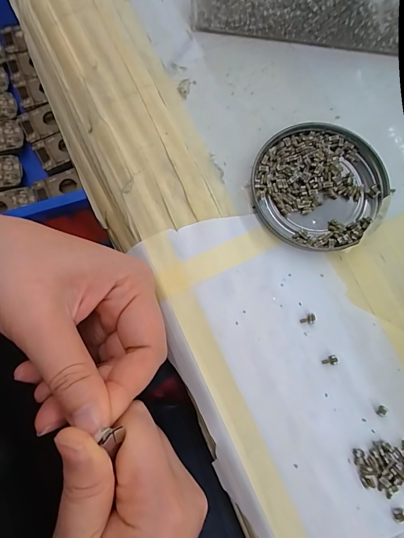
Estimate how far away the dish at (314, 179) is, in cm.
21.1
